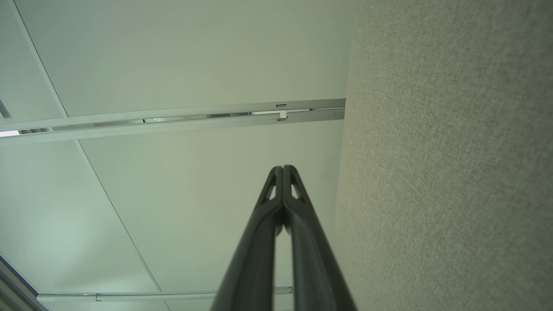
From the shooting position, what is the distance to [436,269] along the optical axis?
17.3cm

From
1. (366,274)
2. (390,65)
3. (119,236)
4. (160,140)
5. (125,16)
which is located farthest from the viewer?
(119,236)

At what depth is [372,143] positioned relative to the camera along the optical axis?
271mm

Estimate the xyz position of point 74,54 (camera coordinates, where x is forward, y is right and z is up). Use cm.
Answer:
(60.1, -59.6, 29.6)

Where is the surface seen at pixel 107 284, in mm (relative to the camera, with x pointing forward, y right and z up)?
(991, -816, -629)

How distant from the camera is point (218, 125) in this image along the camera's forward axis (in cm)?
69.9

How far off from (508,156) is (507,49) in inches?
2.39

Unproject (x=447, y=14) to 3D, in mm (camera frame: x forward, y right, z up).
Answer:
(149, 125, 103)

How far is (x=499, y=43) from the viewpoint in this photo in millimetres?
116

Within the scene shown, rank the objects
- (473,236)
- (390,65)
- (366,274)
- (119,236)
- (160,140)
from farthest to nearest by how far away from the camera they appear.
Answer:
(119,236)
(160,140)
(366,274)
(390,65)
(473,236)

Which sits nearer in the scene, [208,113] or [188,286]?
[208,113]

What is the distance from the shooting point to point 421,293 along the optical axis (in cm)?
19.3

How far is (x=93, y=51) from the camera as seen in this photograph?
602 millimetres

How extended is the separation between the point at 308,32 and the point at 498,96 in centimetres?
58.3

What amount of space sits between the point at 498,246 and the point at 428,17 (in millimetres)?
175

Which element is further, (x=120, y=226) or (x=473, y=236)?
(x=120, y=226)

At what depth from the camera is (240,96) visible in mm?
676

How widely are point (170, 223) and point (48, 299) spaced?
0.931m

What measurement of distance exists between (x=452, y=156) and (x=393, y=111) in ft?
0.275

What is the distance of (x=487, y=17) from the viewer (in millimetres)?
121

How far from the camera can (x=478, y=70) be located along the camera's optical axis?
0.129 meters

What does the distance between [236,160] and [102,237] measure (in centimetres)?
68.6

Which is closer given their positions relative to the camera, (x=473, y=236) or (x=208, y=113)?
(x=473, y=236)
